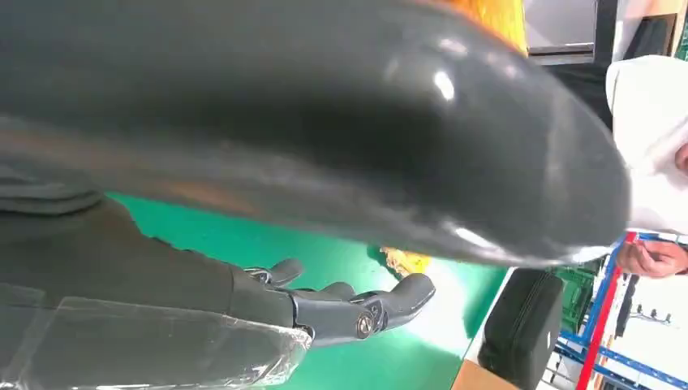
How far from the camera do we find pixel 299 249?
315 mm

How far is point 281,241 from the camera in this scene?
0.298m
